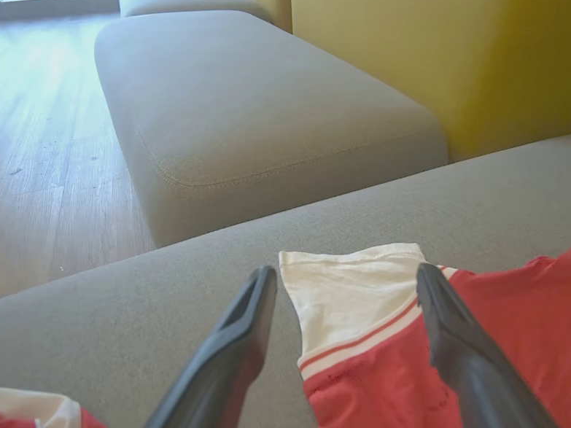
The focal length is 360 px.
| the spot at (120, 246) z distance from camera (mm) | 941 |
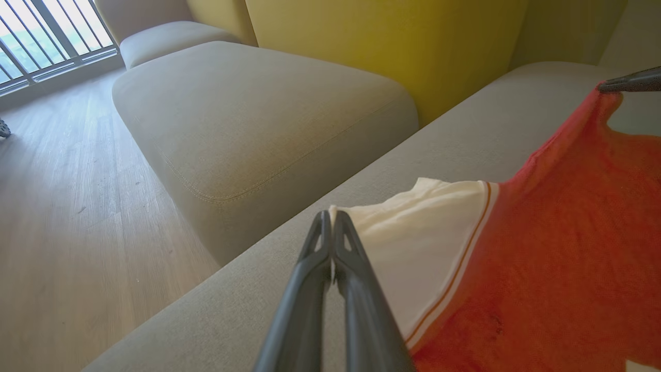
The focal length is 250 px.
| the spot at (58, 159) z distance from camera (mm) | 1310 |
